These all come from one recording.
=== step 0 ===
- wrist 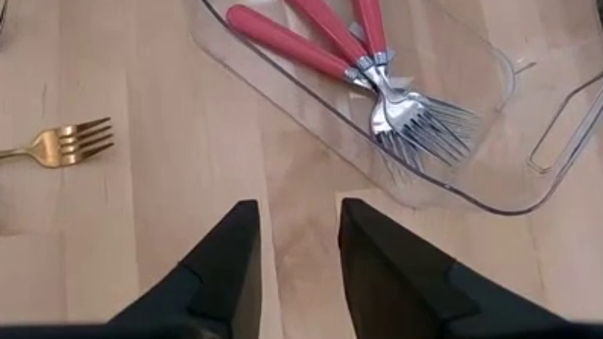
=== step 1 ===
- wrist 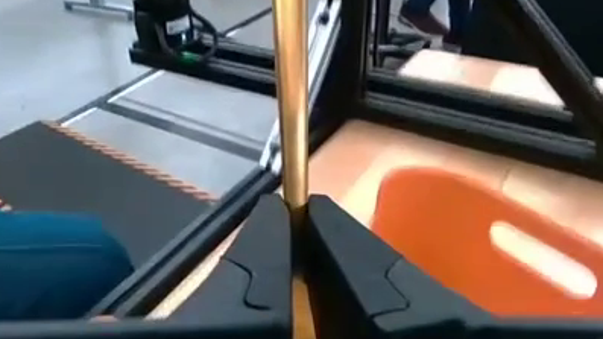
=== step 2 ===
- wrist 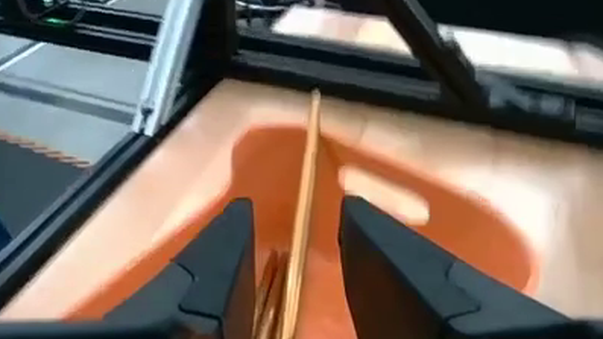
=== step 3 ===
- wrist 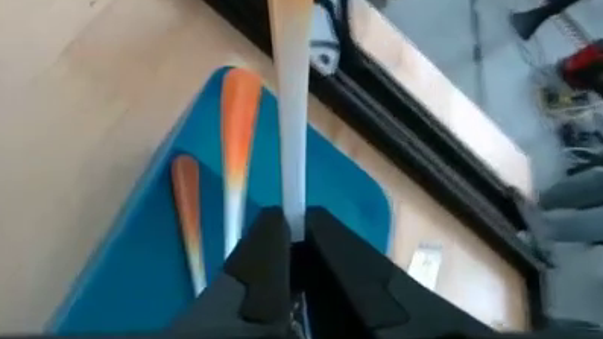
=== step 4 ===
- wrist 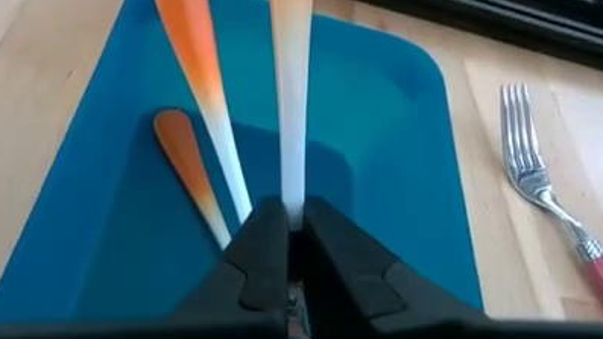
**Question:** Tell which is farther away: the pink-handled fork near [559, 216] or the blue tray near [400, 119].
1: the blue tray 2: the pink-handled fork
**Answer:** 2

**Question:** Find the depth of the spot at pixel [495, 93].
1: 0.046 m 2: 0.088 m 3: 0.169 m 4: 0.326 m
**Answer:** 4

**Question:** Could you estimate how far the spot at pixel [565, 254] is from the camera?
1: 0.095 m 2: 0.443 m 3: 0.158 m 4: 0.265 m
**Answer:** 4

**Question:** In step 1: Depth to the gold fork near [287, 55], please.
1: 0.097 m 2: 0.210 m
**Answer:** 1

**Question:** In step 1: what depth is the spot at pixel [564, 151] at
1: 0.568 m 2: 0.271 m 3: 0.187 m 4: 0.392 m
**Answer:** 4

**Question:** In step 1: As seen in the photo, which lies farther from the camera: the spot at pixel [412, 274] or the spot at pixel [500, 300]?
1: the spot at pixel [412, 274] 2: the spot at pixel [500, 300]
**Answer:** 2

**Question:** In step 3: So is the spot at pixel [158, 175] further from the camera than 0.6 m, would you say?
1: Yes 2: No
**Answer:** 2

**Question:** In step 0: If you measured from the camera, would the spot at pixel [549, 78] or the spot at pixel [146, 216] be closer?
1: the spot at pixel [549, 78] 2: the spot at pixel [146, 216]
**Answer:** 2

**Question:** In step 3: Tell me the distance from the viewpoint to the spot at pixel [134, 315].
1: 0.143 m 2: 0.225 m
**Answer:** 2

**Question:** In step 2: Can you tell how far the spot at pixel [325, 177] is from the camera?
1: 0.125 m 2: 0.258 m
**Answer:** 2

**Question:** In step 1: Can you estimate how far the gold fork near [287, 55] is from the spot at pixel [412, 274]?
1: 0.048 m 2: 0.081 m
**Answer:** 1

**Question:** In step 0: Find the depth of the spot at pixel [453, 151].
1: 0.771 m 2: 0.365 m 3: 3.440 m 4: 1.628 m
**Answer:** 2

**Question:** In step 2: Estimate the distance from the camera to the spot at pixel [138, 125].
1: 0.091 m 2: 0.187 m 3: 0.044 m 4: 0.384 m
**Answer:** 4

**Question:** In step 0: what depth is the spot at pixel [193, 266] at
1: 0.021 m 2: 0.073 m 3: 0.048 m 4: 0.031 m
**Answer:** 2

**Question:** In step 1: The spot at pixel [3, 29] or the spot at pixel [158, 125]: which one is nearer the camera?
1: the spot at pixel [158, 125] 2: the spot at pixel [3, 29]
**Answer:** 1

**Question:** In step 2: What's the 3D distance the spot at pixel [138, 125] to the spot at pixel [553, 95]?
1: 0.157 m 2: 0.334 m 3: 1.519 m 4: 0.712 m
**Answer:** 2

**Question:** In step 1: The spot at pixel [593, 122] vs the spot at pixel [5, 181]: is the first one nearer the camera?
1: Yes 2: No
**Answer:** 1

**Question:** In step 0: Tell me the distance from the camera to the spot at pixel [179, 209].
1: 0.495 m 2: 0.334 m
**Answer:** 2

